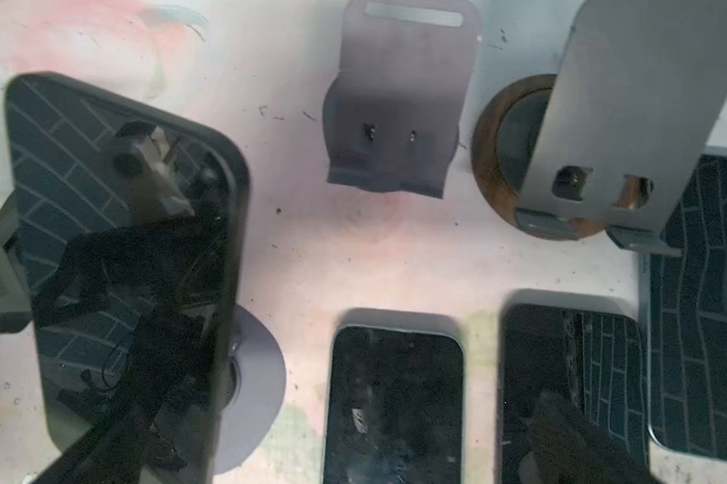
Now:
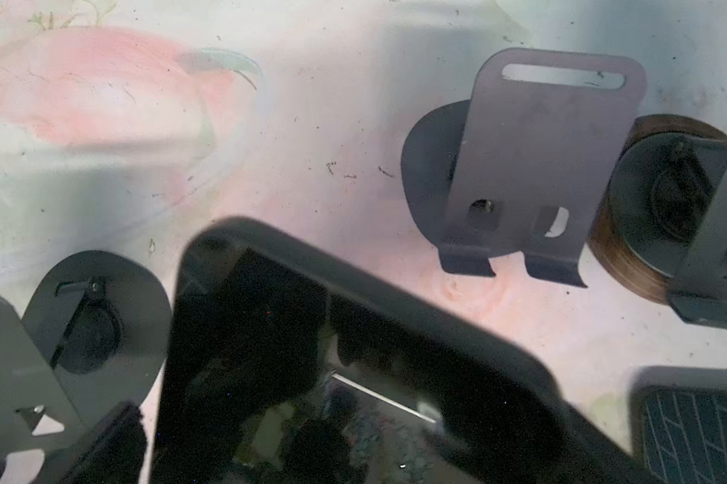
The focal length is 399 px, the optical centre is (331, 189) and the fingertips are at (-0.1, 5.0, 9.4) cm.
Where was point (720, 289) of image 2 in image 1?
[557, 207]
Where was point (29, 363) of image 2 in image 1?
out of view
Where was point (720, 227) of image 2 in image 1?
[550, 150]
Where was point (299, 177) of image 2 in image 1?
[235, 117]
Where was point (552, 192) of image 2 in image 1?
[415, 117]
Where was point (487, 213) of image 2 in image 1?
[373, 140]
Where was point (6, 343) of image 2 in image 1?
out of view
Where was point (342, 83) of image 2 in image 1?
[279, 39]
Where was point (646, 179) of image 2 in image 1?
[529, 127]
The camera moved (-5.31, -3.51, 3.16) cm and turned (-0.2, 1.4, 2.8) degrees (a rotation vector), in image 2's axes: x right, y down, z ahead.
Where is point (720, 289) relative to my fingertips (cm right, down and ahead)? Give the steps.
In image 1: (557, 207)
Lens distortion: small
Corrected for the turn = (557, 207) rotated by (0.2, -1.4, -2.8) degrees = (545, 195)
Parallax in x = 545 - 720 = -175 px
Pixels from centre = 545 - 331 = 214 px
Depth = (focal length * move right - pixels from centre * move ahead) / parallax = (399 * (-5.31) - 214 * 3.16) / (-175) = (-2118.69 - 676.24) / (-175) = -2794.93 / (-175) = 16.0 cm
Right of the camera ~ 15.6 cm
Down from the camera ~ 3.7 cm
From the fingertips = (right, down, depth) - fingertips = (15.6, 3.7, 16.0) - (-0.1, 5.0, 9.4) = (15.7, -1.3, 6.6) cm
Between the fingers? no
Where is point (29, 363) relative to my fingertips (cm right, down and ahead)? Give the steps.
In image 1: out of view, so can't triangulate
Depth by eye ~ 14.5 cm
Right of the camera ~ -11.0 cm
Down from the camera ~ 5.9 cm
From the fingertips = (right, down, depth) - fingertips = (-11.0, 5.9, 14.5) - (-0.1, 5.0, 9.4) = (-10.9, 0.9, 5.1) cm
Between the fingers? no
